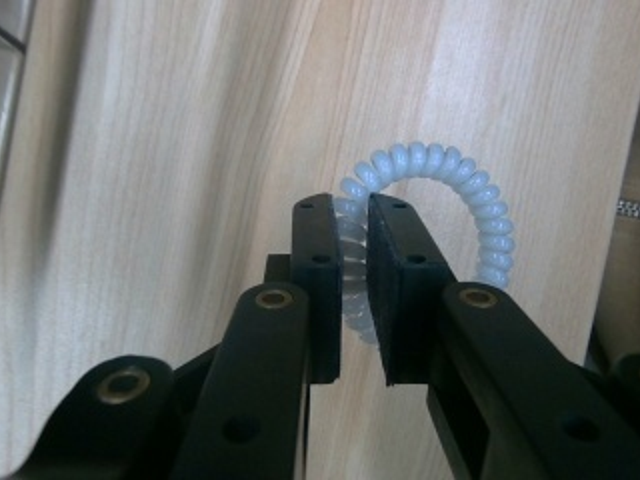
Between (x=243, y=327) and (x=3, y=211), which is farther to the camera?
(x=3, y=211)

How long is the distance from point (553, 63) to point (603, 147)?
0.038 metres

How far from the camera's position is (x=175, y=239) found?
0.162m

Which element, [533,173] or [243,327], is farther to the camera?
[533,173]

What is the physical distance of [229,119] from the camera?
161 mm

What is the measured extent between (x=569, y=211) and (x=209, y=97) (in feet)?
0.472

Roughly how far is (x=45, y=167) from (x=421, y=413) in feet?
0.554

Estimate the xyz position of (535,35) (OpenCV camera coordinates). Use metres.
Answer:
(0.082, -0.078, 0.164)

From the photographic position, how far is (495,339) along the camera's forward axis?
0.214ft

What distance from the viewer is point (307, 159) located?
6.41 inches

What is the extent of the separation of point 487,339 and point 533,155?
125mm

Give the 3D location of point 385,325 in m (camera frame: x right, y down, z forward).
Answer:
(0.013, 0.018, 0.090)

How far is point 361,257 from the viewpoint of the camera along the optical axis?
122mm

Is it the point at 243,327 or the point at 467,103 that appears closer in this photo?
the point at 243,327

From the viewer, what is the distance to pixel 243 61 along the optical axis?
0.161 m

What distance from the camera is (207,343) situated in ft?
0.536

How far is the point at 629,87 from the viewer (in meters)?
0.166

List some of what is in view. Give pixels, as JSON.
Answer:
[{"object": "spiral hair tie", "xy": [457, 197]}]
